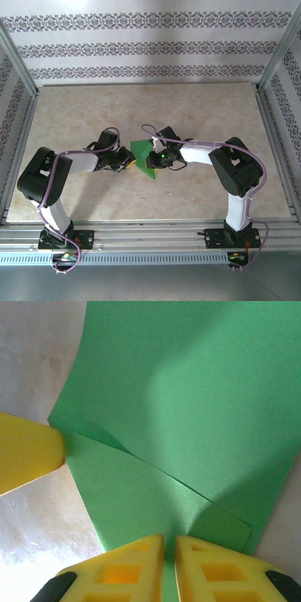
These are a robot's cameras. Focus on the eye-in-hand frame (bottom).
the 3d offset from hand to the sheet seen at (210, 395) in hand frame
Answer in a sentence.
In the tool frame, the sheet seen at (210, 395) is offset from the fingertips by 1.1 cm right, 5.5 cm up and 1.0 cm forward.
